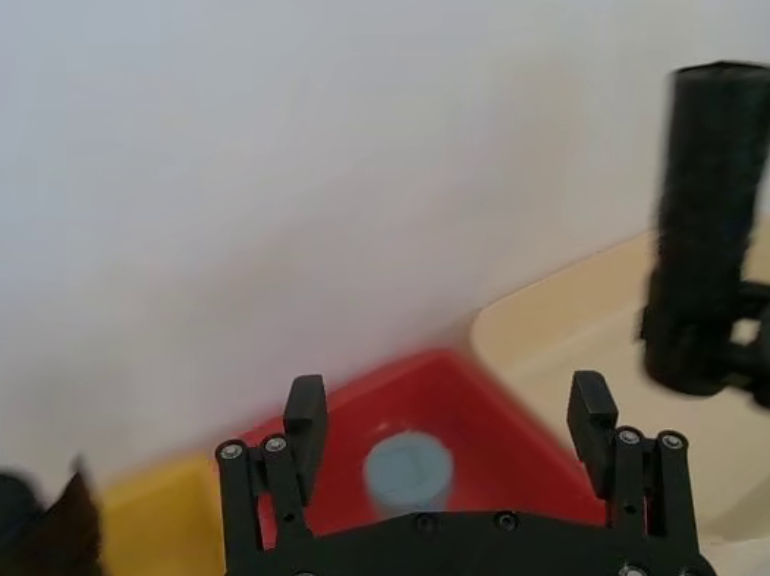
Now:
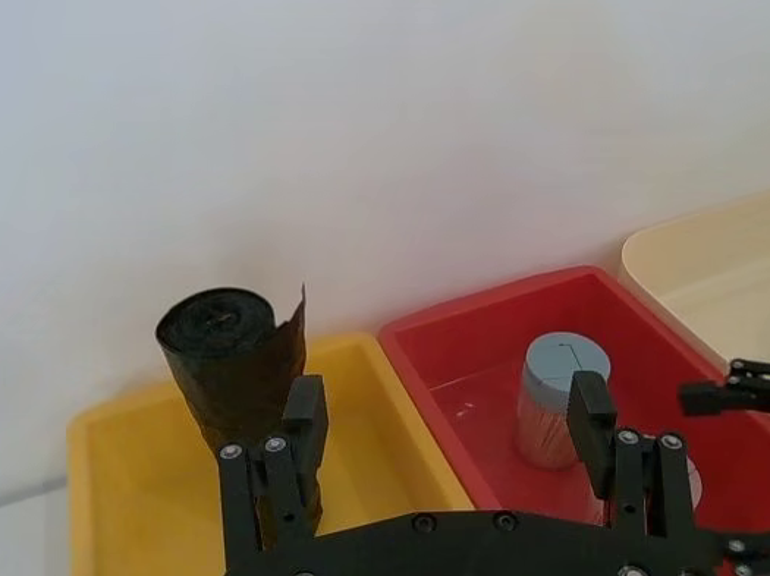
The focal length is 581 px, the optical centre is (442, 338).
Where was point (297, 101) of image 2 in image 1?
[69, 250]
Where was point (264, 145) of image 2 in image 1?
[41, 298]
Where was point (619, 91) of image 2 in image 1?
[434, 181]
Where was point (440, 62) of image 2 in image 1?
[228, 186]
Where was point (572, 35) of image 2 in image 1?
[369, 139]
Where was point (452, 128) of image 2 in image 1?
[258, 245]
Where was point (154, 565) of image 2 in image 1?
out of view
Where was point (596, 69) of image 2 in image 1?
[403, 166]
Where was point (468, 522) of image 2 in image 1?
on the gripper
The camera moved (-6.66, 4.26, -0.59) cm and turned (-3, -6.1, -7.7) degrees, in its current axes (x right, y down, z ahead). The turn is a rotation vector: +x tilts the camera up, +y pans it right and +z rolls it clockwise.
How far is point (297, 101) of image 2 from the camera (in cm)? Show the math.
Same point in image 1: (69, 250)
Lens distortion: small
Without the rotation = (69, 250) rotated by (3, 6.1, 7.7) degrees = (163, 182)
Parallax in x = 163 - 297 = -134 px
Pixels from centre = 163 - 442 = -279 px
Depth = (focal length * move right - pixels from centre * move ahead) / parallax = (581 * (-6.66) - (-279) * (-0.59)) / (-134) = (-3869.46 - 164.61) / (-134) = -4034.07 / (-134) = 30.1 cm
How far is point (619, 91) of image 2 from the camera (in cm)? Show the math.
Same point in image 1: (434, 181)
Lens distortion: small
Without the rotation = (434, 181) rotated by (3, 6.1, 7.7) degrees = (520, 151)
Parallax in x = 520 - 619 = -99 px
Pixels from centre = 520 - 442 = 78 px
Depth = (focal length * move right - pixels from centre * move ahead) / parallax = (581 * (-6.66) - 78 * (-0.59)) / (-99) = (-3869.46 - (-46.02)) / (-99) = -3823.44 / (-99) = 38.6 cm
